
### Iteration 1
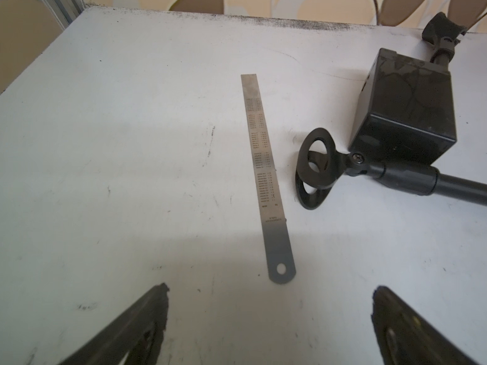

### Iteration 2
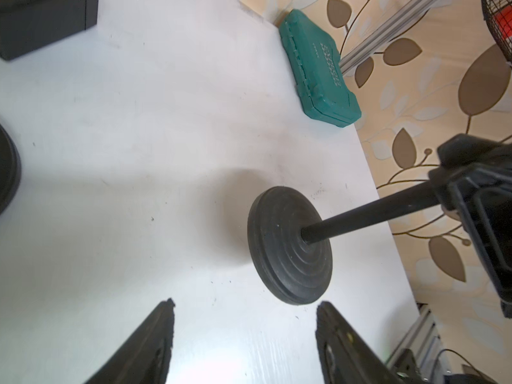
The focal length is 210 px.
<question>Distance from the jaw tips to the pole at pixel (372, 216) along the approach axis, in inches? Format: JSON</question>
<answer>{"result_in": 3.3}</answer>
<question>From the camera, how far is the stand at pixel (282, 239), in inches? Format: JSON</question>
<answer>{"result_in": 8.0}</answer>
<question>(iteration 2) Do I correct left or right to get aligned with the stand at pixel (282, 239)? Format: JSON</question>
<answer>{"result": "right"}</answer>
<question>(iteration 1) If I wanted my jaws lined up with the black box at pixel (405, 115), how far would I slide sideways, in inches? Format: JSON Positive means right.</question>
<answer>{"right_in": 4.3}</answer>
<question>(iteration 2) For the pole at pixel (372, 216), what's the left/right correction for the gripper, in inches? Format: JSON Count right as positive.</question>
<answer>{"right_in": 4.0}</answer>
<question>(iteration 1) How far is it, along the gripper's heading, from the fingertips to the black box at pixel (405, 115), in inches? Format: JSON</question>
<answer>{"result_in": 4.4}</answer>
